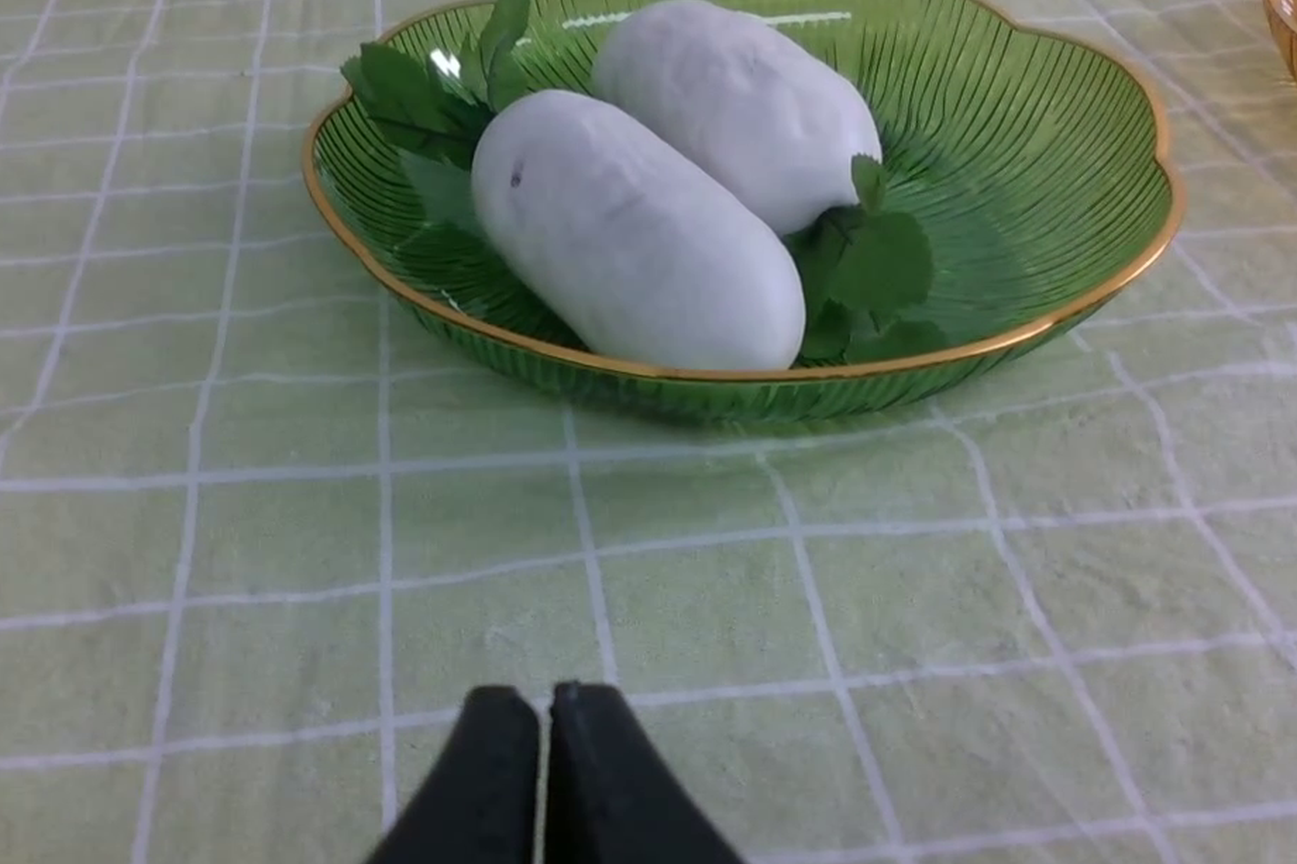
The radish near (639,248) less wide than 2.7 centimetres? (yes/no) No.
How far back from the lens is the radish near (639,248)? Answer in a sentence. Seen from the camera, the radish near (639,248) lies at a depth of 31.5 centimetres.
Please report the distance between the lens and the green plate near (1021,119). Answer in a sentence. The distance between the lens and the green plate near (1021,119) is 41.2 centimetres.
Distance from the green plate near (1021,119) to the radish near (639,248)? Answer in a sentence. A string stretched from the radish near (639,248) to the green plate near (1021,119) would measure 17.3 centimetres.
